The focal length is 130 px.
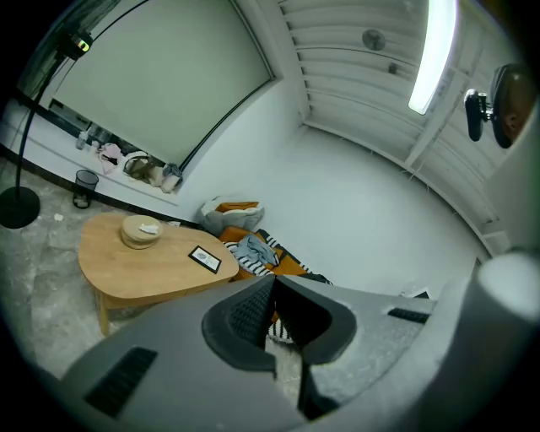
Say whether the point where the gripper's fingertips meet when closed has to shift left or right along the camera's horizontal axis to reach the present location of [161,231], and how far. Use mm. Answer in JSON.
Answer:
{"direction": "left", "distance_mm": 572}

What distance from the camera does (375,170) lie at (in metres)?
1.564

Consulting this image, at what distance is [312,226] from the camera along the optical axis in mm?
1710

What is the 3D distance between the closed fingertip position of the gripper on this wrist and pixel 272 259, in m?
1.446

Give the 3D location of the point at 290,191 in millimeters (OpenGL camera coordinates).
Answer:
(293, 342, -1945)

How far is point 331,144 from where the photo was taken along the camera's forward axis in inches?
75.27

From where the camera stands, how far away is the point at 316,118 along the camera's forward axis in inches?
77.99

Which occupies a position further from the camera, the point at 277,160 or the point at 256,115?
the point at 277,160

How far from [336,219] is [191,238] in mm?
1662

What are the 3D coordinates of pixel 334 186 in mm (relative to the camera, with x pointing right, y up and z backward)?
(917, 409, -1733)

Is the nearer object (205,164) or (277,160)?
(205,164)

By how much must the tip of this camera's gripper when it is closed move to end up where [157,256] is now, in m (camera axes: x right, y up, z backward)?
(-0.559, -0.154, -0.365)

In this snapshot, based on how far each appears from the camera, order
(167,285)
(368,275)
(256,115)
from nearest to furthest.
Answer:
(167,285) → (368,275) → (256,115)

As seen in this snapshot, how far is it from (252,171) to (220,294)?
211.7cm

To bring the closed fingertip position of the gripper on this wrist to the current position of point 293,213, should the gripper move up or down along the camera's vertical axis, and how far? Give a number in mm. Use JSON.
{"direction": "up", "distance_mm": 67}

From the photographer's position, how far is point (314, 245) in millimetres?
1640

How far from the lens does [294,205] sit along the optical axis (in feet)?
6.129

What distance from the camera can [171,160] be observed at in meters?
1.287

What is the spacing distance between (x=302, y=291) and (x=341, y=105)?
7.955ft

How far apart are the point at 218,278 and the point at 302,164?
6.415 feet

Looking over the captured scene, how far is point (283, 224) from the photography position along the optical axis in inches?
73.31

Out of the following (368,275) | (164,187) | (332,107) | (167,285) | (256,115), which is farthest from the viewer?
(332,107)

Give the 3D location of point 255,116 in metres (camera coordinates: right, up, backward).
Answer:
(-0.221, 1.313, -1.453)

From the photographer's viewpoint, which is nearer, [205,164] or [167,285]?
[167,285]

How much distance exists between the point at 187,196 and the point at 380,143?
286.5 centimetres

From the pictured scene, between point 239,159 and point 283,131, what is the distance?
950mm

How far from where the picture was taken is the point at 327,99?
1.517 m
